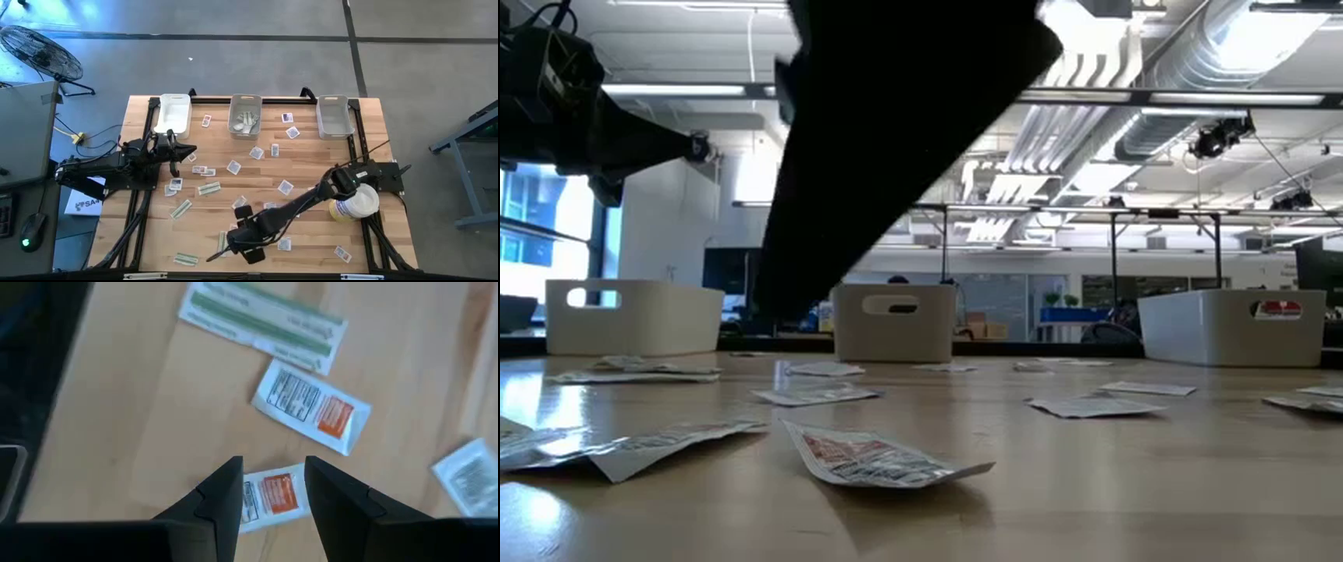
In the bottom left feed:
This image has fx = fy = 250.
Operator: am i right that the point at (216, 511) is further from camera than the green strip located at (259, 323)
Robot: no
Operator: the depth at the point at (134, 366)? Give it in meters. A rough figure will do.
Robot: Approximately 0.13 m.
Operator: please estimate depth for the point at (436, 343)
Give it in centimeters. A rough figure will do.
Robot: Estimated at 14 cm.
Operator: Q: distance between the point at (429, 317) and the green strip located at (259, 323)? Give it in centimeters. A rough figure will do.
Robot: Looks like 10 cm.
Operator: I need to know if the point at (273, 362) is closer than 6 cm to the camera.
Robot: no
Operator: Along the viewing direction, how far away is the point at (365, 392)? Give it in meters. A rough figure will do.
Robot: That's 0.14 m.
